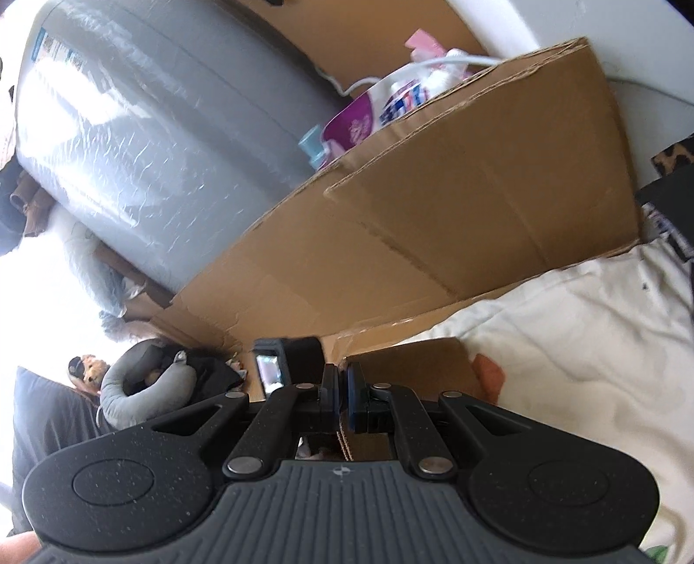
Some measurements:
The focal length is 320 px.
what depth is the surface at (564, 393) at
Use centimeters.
21.7 cm.

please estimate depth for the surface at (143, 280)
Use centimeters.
66.3 cm.

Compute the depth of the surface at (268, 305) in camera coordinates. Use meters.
0.540 m.

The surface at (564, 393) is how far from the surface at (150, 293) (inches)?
31.0 in.

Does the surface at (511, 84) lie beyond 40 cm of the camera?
Nope.

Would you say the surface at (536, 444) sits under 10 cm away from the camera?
Yep.

